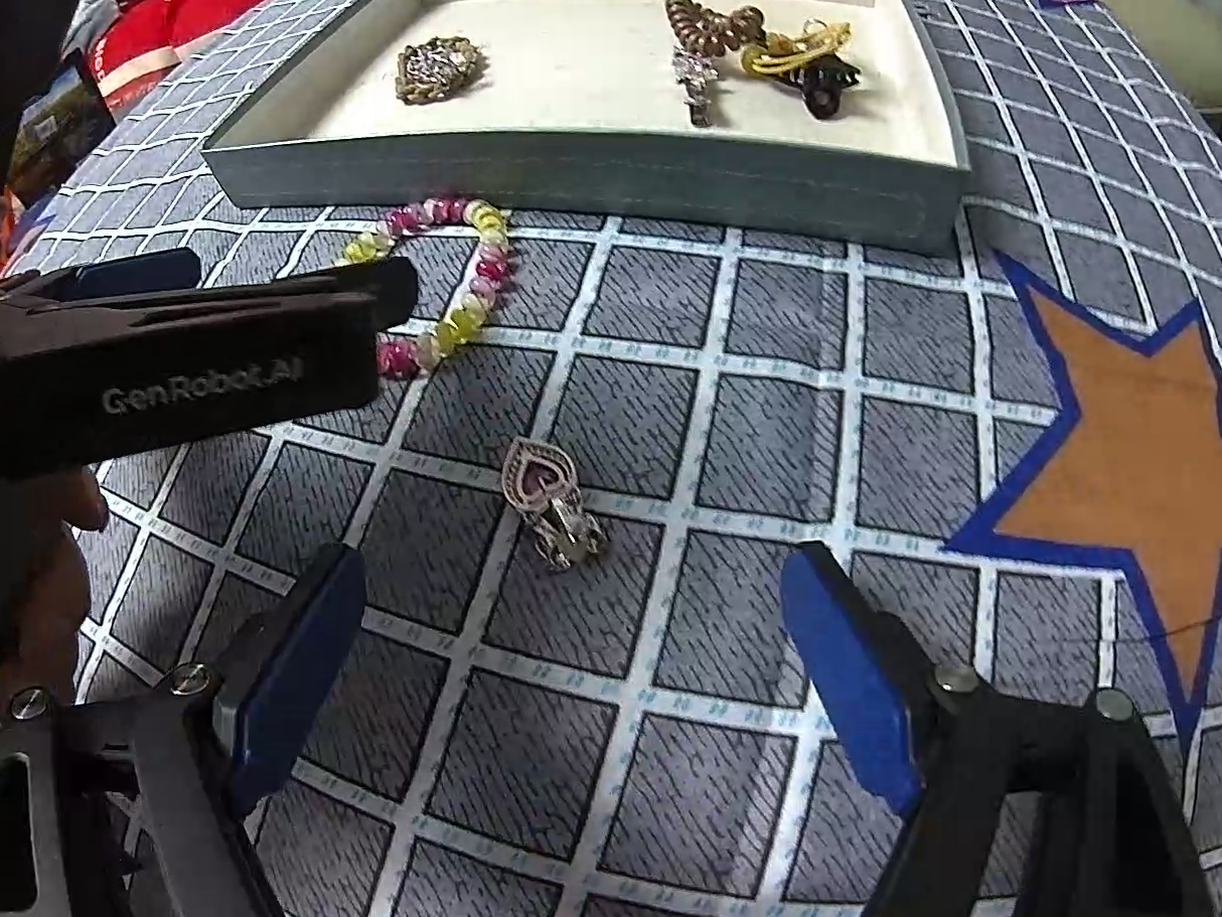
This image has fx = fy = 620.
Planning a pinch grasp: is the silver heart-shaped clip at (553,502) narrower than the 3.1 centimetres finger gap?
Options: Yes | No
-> Yes
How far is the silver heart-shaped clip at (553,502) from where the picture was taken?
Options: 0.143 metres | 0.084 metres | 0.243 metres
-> 0.143 metres
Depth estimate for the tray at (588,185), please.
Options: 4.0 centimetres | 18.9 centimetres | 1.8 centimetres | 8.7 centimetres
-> 18.9 centimetres
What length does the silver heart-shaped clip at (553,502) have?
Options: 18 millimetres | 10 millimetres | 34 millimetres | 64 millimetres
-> 34 millimetres
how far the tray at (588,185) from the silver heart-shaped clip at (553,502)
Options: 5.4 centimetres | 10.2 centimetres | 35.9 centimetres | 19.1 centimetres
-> 10.2 centimetres
